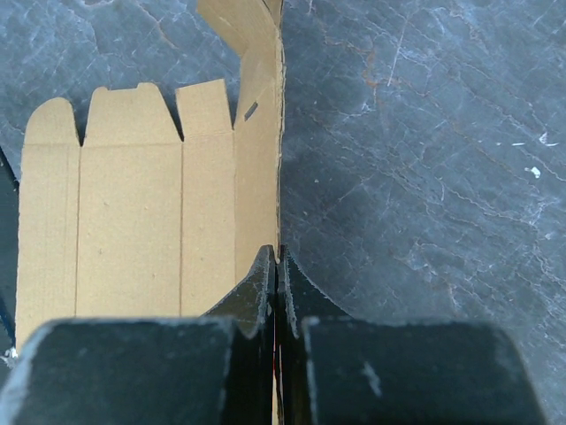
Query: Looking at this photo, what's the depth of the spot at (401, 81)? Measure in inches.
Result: 10.4 in
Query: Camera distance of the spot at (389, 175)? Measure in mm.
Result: 259 mm
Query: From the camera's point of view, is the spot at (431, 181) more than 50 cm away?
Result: no
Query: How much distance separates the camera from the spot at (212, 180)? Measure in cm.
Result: 27.1 cm
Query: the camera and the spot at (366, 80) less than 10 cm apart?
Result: no
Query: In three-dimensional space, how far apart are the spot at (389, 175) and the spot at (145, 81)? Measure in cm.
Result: 22.0 cm
